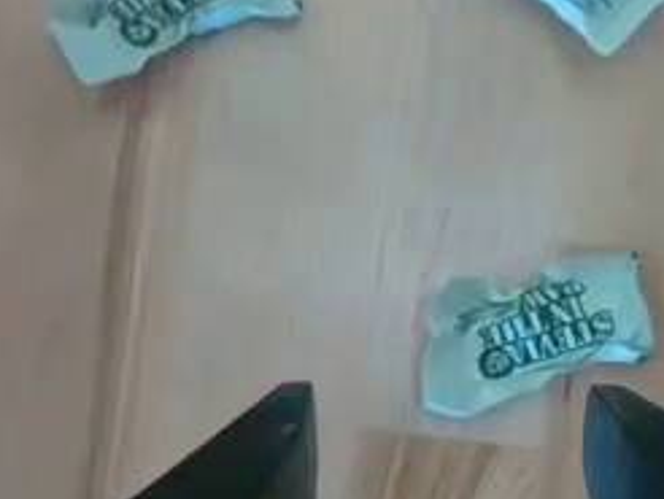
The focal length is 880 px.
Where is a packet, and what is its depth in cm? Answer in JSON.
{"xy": [538, 333], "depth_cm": 19.6}
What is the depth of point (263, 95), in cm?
20.4
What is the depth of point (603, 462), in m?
0.100
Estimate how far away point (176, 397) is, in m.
0.192
